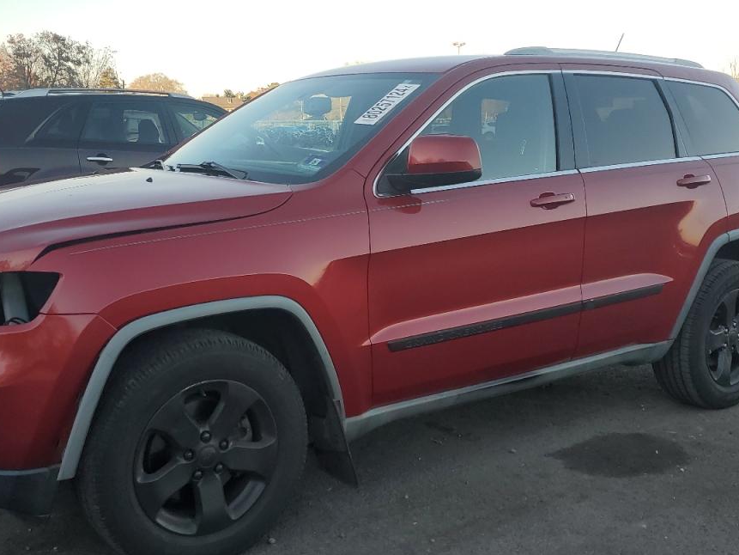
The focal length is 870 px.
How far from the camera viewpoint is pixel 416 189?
348cm

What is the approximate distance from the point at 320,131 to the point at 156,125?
4895 mm

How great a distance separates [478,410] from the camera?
4.91 metres

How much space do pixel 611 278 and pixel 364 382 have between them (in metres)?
1.49

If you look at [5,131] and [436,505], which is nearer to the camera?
[436,505]

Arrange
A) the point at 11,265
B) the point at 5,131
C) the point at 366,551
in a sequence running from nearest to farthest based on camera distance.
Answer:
the point at 11,265 < the point at 366,551 < the point at 5,131

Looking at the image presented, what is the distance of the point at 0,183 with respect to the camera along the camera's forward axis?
24.8ft

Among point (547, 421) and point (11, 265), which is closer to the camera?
point (11, 265)

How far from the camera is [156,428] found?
2.92 metres

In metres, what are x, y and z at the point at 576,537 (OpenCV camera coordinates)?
(0.81, 1.02, 3.45)

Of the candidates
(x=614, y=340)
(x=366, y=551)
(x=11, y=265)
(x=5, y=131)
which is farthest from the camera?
(x=5, y=131)

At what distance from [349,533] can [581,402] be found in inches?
83.4

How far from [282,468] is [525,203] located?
157 cm

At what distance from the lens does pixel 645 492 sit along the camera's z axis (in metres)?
3.89

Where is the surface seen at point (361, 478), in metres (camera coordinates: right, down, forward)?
(-0.04, 0.92, 3.99)

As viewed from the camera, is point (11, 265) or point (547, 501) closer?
point (11, 265)

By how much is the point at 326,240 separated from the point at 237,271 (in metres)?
0.40

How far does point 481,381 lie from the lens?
12.7 ft

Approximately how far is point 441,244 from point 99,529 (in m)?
1.70

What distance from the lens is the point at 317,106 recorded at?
13.4 feet

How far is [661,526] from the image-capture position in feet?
11.7

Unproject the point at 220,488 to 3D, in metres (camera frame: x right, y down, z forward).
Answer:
(-0.54, 0.76, 3.10)

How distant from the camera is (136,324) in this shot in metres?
2.82
